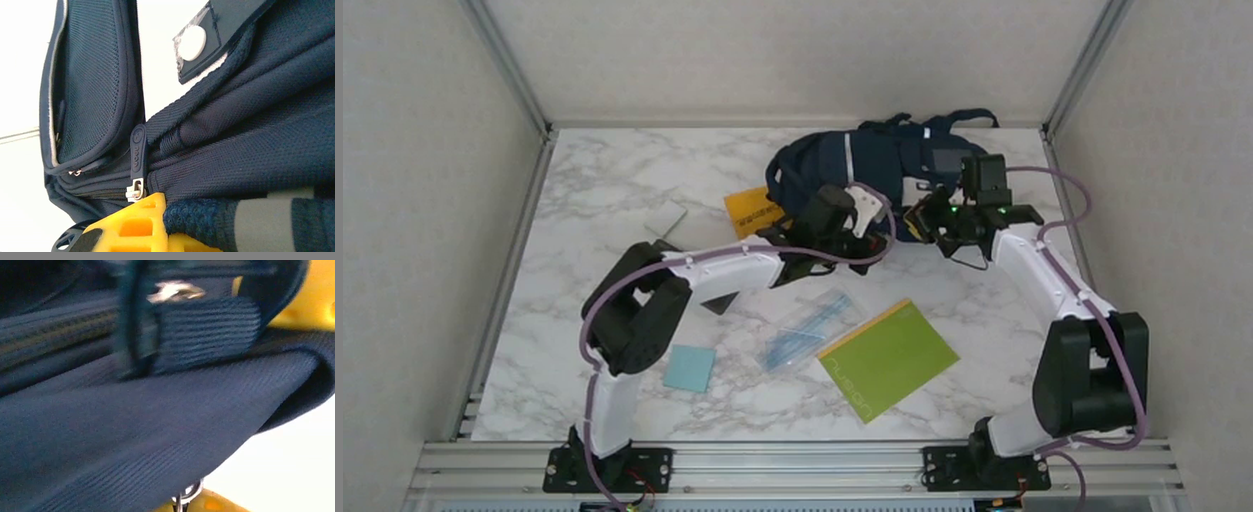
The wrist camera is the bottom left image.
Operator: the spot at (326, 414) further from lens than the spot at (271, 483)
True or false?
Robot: True.
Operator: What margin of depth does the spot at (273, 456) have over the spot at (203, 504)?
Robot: 16.2 centimetres.
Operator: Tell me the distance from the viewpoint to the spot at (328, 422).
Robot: 27.9 centimetres.
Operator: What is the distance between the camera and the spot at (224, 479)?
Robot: 21.8 centimetres.
